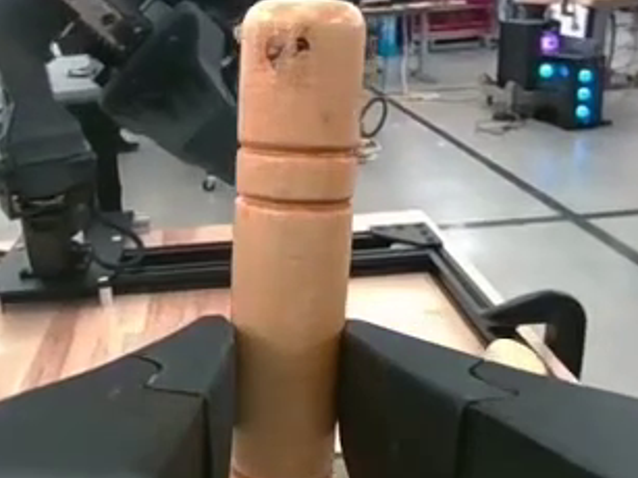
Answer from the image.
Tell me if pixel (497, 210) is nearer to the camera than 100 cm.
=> Nope
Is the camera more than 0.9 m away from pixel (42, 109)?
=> Nope
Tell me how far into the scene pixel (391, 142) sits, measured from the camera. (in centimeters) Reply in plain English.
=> The camera is separated from pixel (391, 142) by 449.9 cm.
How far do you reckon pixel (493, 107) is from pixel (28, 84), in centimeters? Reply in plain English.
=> The direct distance between pixel (493, 107) and pixel (28, 84) works out to 486.0 cm.
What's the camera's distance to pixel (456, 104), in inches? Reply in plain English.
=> The depth of pixel (456, 104) is 210.7 in.
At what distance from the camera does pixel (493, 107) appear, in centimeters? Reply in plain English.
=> Measured from the camera, pixel (493, 107) is 511.2 cm away.
